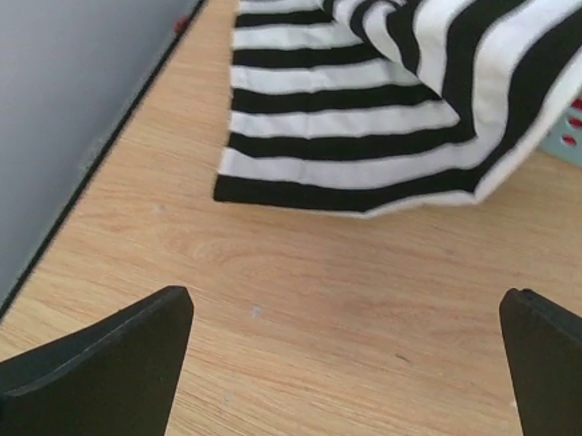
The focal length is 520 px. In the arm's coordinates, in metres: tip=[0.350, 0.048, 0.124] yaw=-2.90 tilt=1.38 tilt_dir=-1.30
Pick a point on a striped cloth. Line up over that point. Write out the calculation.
Striped cloth: at (473, 60)
Going straight down, the gripper lands at: (365, 397)
Error right in the image ≈ 0.062 m
Error up in the image ≈ 0.134 m
Image right, in the arm's axes = (cos(yaw), sin(yaw)) = (cos(-2.90), sin(-2.90)) = (-0.971, -0.239)
Image up, in the arm's axes = (-sin(yaw), cos(yaw)) = (0.239, -0.971)
Move = error right × image right + error up × image up = 0.062 × (-0.971, -0.239) + 0.134 × (0.239, -0.971) = (-0.028, -0.145) m
Target = tip + move = (0.350, 0.048) + (-0.028, -0.145) = (0.322, -0.097) m
Length of the move = √((-0.028)² + (-0.145)²) = 0.148 m
Already lined up (within 0.02 m)? 0.148 ≥ 0.02, so no
